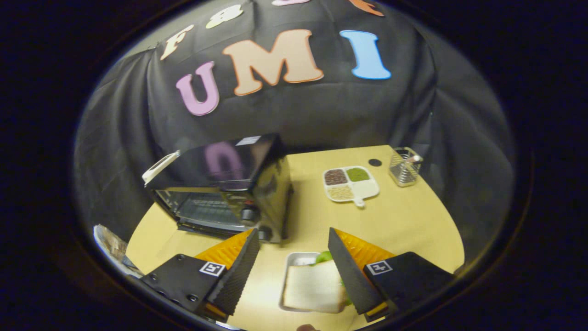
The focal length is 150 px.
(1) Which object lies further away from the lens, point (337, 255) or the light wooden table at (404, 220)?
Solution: The light wooden table at (404, 220)
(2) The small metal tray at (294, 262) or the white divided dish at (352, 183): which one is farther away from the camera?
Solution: The white divided dish
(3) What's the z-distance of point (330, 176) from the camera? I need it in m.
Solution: 0.441 m
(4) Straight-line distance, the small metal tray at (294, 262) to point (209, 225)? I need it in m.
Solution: 0.226 m
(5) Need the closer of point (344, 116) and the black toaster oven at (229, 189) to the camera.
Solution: The black toaster oven at (229, 189)
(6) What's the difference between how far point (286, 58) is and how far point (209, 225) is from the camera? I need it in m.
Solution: 0.095 m
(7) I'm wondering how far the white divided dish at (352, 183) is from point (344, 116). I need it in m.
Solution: 0.327 m
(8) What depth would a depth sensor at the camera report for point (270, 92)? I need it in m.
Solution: 0.502 m
